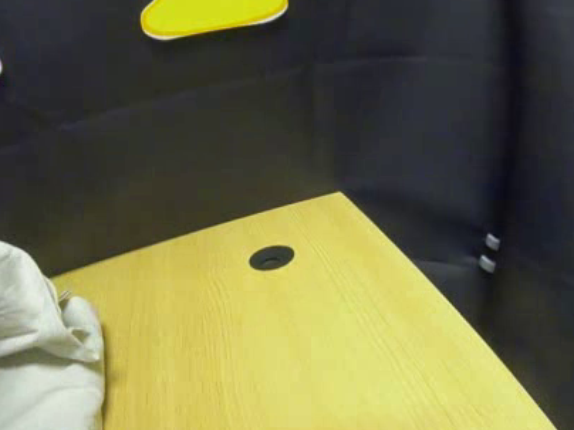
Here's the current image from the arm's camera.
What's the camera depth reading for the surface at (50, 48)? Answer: 0.427 meters
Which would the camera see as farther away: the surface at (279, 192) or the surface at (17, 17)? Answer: the surface at (279, 192)
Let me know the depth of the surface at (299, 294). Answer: 0.469 meters
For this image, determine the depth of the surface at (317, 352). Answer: 0.382 meters
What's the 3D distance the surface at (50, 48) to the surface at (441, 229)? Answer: 0.598 meters
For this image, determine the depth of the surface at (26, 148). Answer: 0.488 meters
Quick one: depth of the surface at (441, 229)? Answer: 0.681 meters
